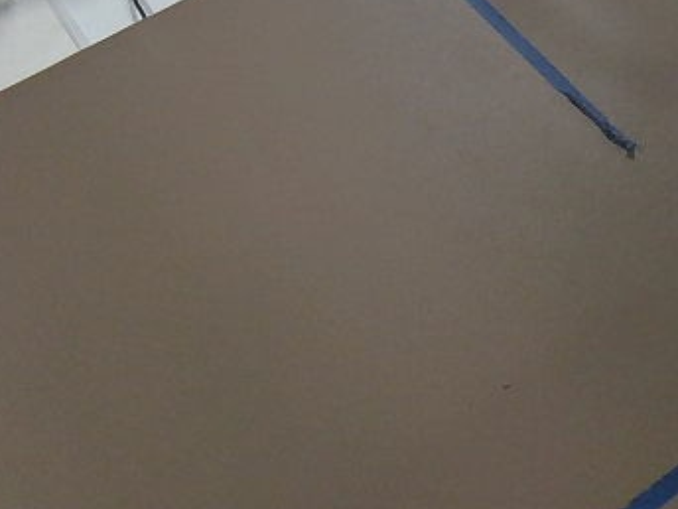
In this image, the depth of the surface at 623,176 is roughly 0.517 meters.
The surface at 497,429 lies at roughly 0.459 meters from the camera.
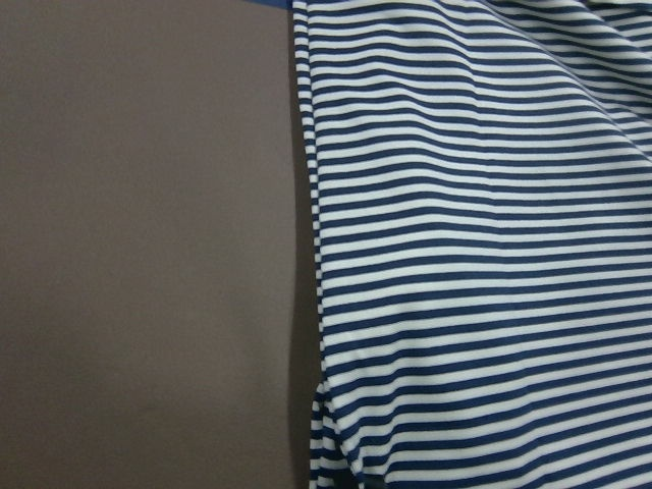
In this image, the depth of the surface at 301,162 is roughly 0.192 meters.
The surface at 231,229 lies at roughly 0.178 meters from the camera.
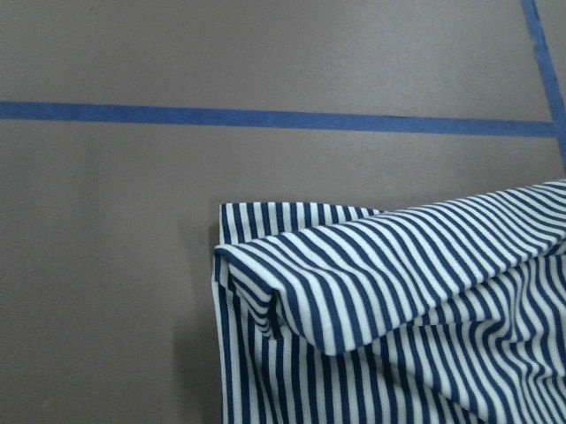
In this image, the depth of the surface at 510,174 is roughly 0.208 meters.
The surface at 544,26 lies at roughly 0.237 meters from the camera.
